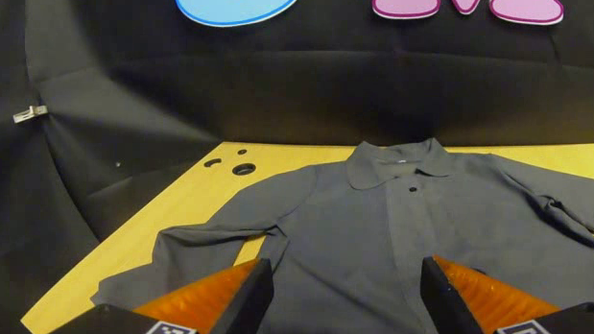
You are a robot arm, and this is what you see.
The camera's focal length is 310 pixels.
What is the depth value of the spot at pixel (340, 244) in mm? No need to be exact.
about 423 mm
Quick one: the dark grey collared shirt at (387, 254) or the wooden table at (185, 205), which is farther out from the camera?
the wooden table
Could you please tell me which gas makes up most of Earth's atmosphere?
Nitrogen.
The spot at pixel (205, 313) closer than the spot at pixel (235, 235)? Write 1 for yes and 0 for no.
1
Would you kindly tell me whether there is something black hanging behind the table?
Yes, there is a black sheet-like backdrop behind the table.
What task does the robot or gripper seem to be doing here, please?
Possibly folding or handling clothing.
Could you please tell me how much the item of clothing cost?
Sorry, the photo can't show that.
camera to the spot at pixel (146, 155) longer than camera to the spot at pixel (276, 84)? Write 1 for yes and 0 for no.
1
